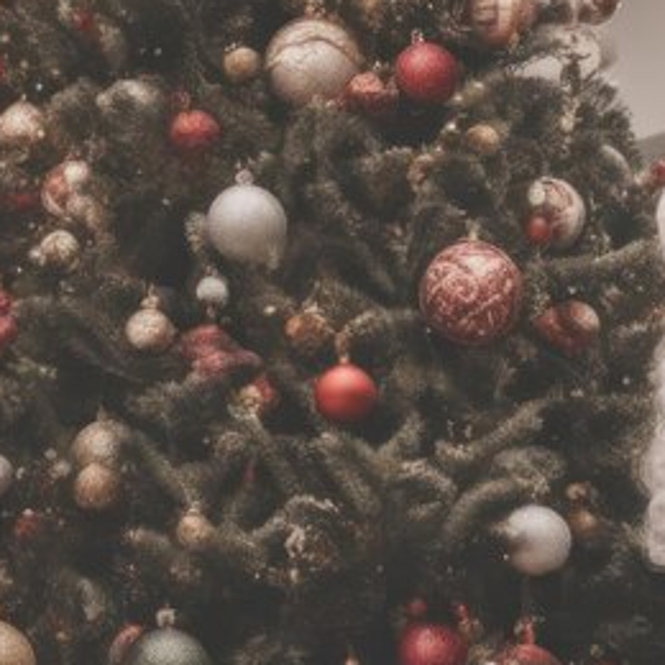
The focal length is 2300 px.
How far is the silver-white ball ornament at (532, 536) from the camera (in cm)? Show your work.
Opposite edges: (536, 504), (536, 577)
True size: about 7.3 cm
Apparent size = 577 - 504 = 73 px
Distance from the camera = focal length * true size / apparent size = 2300 * 7.3 / 73 = 230.0 cm
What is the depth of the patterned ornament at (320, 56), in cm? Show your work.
Opposite edges: (264, 61), (363, 61)
True size: about 10.3 cm
Apparent size = 363 - 264 = 99 px
Distance from the camera = focal length * true size / apparent size = 2300 * 10.3 / 99 = 239.3 cm
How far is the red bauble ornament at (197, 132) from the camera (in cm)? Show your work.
Opposite edges: (169, 130), (220, 130)
True size: about 5.3 cm
Apparent size = 220 - 169 = 51 px
Distance from the camera = focal length * true size / apparent size = 2300 * 5.3 / 51 = 239.0 cm
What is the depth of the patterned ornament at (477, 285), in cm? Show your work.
Opposite edges: (470, 238), (470, 345)
True size: about 10.7 cm
Apparent size = 345 - 238 = 107 px
Distance from the camera = focal length * true size / apparent size = 2300 * 10.7 / 107 = 230.0 cm
